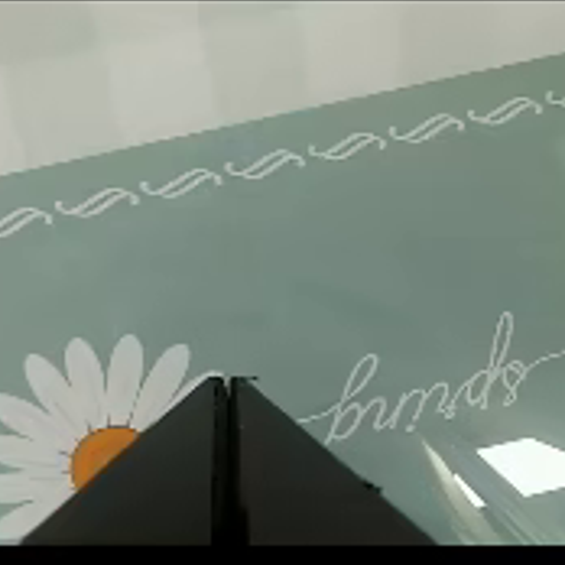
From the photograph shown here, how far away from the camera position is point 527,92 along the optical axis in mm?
333

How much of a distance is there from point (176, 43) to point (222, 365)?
13.2 centimetres

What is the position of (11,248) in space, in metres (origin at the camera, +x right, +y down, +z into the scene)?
(-0.107, -0.014, 0.304)

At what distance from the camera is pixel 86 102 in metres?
0.298

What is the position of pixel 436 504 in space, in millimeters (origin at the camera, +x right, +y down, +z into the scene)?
(72, 104, 367)

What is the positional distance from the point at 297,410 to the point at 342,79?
0.142 metres

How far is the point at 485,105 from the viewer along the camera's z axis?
0.330 meters

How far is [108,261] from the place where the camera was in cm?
31.2

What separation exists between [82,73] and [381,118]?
0.121m

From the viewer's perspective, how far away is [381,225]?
332 mm

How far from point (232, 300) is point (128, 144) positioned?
76 mm

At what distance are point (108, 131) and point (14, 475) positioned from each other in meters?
0.149

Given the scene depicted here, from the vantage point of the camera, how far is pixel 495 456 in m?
0.367

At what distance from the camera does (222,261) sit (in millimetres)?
322

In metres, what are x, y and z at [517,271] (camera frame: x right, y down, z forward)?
(0.103, -0.005, 0.350)

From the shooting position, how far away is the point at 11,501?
324 mm

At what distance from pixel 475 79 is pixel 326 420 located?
158 mm

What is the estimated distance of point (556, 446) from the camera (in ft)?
1.223
